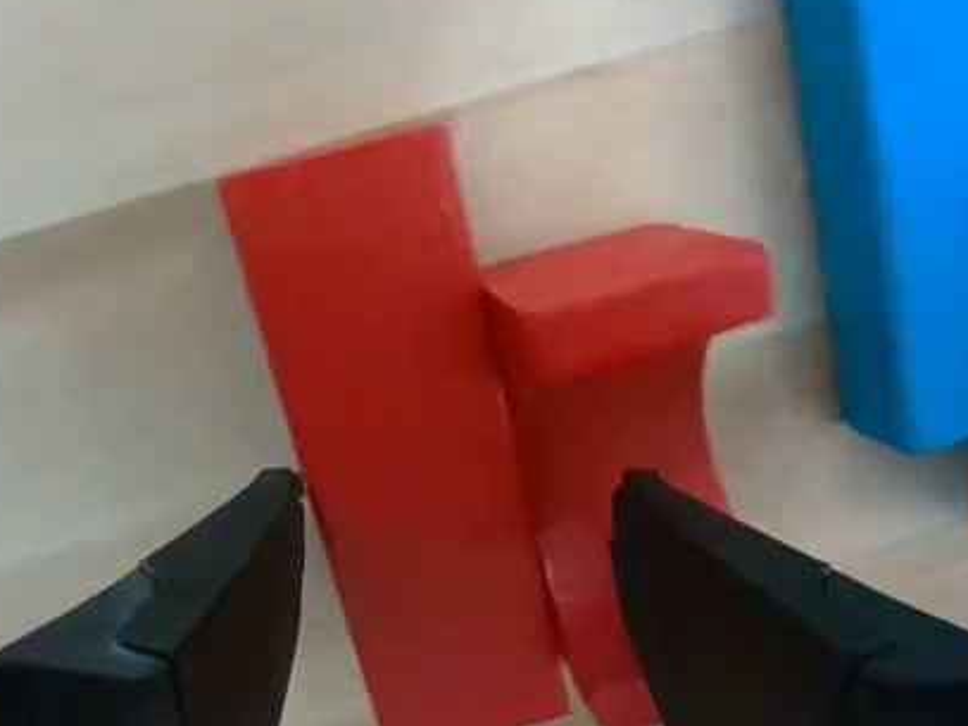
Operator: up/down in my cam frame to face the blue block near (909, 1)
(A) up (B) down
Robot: A
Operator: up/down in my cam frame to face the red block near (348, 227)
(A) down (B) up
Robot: B
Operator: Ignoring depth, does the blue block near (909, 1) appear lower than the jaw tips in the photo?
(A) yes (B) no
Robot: B
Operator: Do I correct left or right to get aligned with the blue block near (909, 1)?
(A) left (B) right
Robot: B
